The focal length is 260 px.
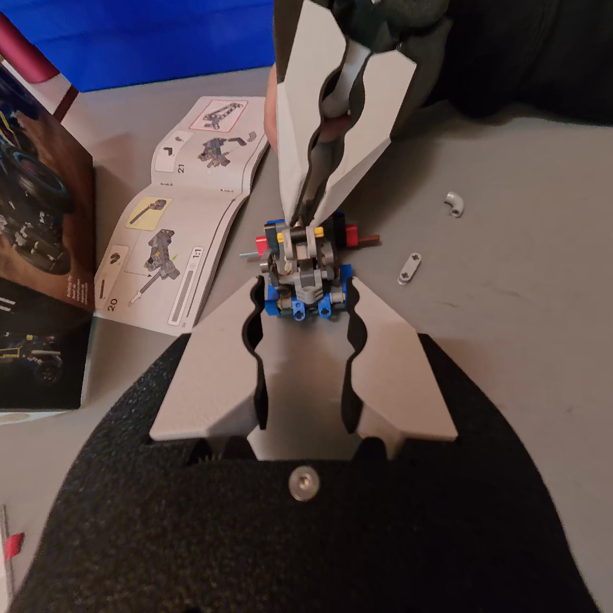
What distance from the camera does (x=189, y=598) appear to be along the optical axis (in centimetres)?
3.7

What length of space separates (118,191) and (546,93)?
38.0 cm

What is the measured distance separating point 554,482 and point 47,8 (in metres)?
0.552

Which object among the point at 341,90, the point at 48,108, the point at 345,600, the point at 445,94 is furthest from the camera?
the point at 48,108

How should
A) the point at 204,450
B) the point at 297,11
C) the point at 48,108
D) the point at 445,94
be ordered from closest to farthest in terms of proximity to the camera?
the point at 204,450
the point at 297,11
the point at 445,94
the point at 48,108

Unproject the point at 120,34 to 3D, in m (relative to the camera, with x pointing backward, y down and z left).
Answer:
(-0.273, -0.288, 0.197)

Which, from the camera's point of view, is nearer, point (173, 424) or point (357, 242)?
point (173, 424)

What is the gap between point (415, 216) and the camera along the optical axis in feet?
0.651

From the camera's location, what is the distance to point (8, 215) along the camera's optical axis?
0.519 feet

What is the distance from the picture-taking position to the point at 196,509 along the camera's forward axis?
0.152ft

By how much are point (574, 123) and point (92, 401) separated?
1.405 ft

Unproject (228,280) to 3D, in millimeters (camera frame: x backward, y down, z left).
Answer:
(-198, -20, 60)

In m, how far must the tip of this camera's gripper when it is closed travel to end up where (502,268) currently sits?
0.135

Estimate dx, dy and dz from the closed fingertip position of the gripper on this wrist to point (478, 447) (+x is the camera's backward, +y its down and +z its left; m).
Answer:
(0.093, 0.047, -0.040)

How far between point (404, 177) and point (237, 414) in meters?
0.224

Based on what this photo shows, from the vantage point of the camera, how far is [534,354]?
152 mm

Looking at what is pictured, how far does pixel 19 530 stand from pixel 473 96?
0.438 m

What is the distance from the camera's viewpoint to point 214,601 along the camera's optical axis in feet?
0.122

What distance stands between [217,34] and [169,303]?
0.296 m

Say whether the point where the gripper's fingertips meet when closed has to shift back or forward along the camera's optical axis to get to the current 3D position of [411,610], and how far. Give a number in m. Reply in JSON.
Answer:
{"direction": "back", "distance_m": 0.116}

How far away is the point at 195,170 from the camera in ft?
0.772

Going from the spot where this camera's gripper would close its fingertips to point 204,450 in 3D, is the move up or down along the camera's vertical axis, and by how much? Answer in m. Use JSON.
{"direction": "down", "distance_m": 0.049}

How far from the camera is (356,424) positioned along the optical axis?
0.242ft

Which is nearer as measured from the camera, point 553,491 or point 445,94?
point 553,491

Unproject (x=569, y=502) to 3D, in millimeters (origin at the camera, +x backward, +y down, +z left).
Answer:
(-125, 95, -128)

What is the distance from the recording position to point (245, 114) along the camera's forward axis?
0.883 feet
